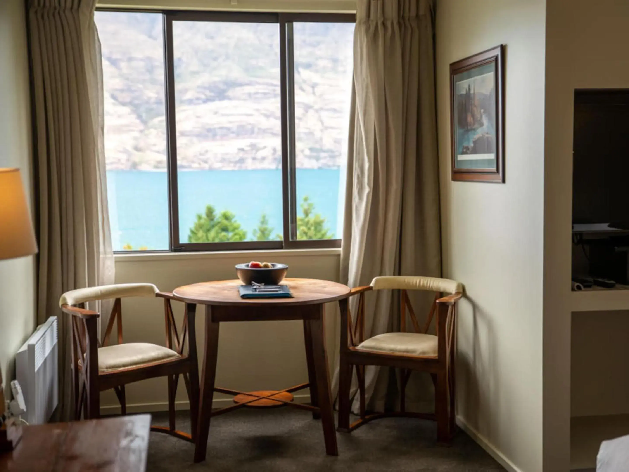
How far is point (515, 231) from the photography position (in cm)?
328

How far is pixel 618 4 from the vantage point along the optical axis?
9.87 ft

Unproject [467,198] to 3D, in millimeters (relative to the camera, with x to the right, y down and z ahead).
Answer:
(810, -198, 3854)

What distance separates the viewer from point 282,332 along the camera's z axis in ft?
14.3

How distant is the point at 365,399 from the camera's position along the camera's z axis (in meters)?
4.17

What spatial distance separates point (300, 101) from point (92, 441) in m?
2.78

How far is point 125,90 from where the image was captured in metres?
4.21

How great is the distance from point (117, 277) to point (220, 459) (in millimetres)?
1257

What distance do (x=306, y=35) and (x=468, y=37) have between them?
104 centimetres

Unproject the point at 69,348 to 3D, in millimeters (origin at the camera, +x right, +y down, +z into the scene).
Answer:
(-1337, 614, 3965)

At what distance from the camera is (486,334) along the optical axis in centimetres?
364

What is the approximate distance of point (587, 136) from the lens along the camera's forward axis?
3.37 metres

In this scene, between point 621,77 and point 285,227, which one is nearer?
point 621,77

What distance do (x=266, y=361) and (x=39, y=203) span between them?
1.58 metres

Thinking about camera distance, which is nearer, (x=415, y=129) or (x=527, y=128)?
(x=527, y=128)

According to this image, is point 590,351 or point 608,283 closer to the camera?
point 608,283

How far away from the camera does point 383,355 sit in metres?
3.69

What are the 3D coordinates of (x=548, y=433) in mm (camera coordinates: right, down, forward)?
(989, 836, 3080)

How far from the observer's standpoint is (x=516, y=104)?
3.24 meters

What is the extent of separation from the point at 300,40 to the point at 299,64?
140 mm

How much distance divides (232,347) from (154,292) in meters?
0.67
